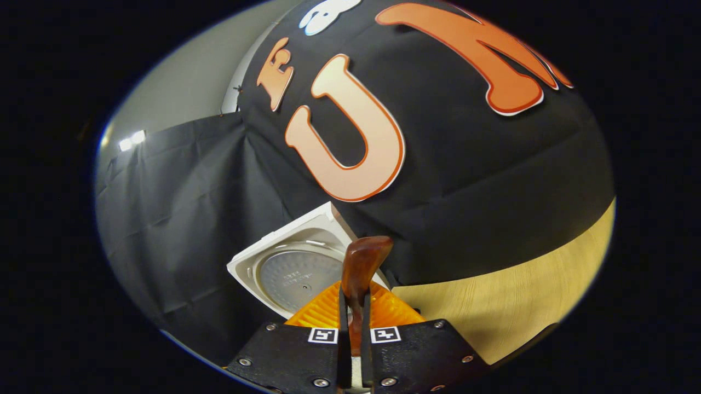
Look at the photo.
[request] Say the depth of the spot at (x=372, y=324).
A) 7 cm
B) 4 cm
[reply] A)
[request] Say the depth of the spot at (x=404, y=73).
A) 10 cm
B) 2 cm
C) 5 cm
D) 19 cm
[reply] D)
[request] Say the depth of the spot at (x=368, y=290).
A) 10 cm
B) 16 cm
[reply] A)
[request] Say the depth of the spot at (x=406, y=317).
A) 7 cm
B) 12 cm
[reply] A)
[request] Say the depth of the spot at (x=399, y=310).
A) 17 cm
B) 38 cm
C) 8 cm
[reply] C)
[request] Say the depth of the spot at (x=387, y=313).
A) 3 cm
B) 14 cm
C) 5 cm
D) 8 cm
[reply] D)
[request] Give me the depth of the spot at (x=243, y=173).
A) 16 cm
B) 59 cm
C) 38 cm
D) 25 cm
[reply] B)
